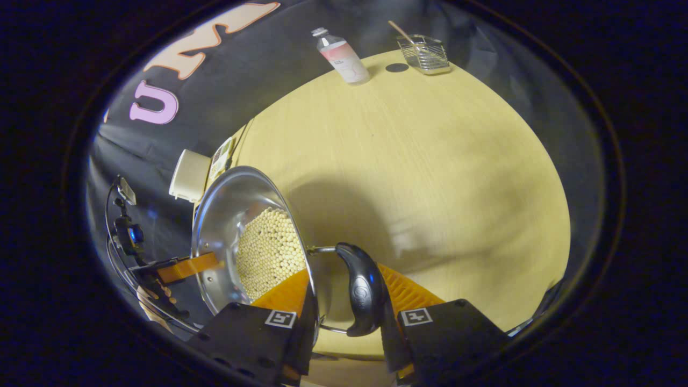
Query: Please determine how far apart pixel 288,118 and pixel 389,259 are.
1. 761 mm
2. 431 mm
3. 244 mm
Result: 2
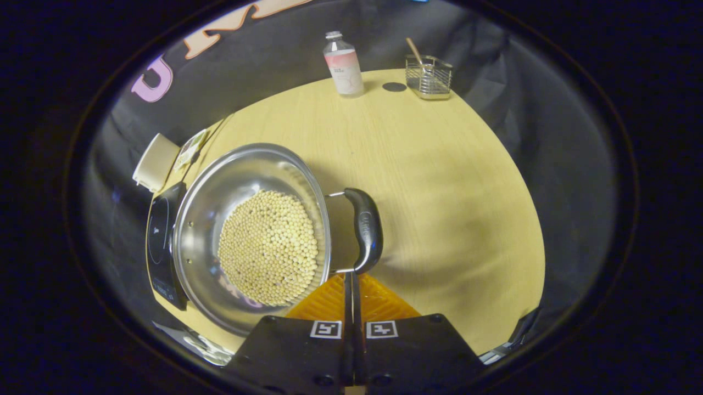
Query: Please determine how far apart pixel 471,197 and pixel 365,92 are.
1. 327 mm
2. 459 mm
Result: 1
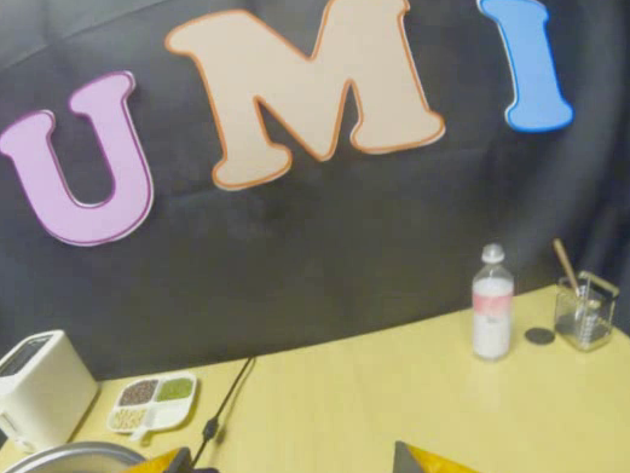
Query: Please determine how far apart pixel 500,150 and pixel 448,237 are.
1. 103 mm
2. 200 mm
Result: 2
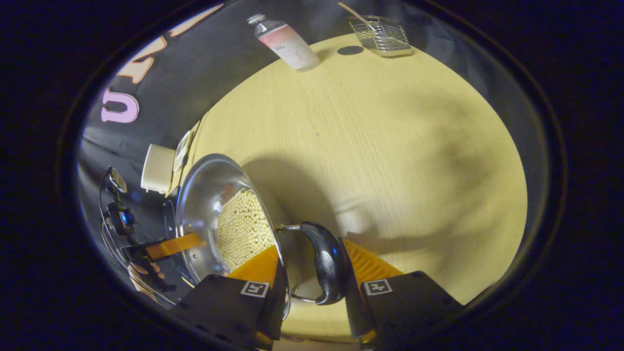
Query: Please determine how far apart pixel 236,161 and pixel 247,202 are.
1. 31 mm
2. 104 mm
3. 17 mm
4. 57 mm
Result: 2
